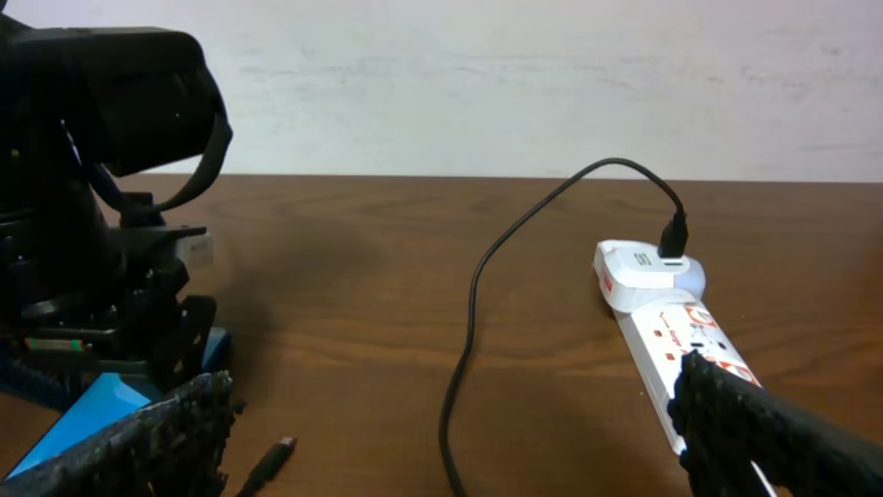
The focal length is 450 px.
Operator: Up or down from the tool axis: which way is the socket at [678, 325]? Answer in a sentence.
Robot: For pointing at the socket at [678, 325], the required vertical shift in the tool frame is down.
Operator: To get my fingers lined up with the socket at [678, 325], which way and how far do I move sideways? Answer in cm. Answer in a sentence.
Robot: Measured sideways from the fingers, the position of the socket at [678, 325] is 16.2cm right.
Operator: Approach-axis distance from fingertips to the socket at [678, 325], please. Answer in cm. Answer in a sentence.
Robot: Along the tool axis, the socket at [678, 325] sits beyond the tool tip by 18.2cm.
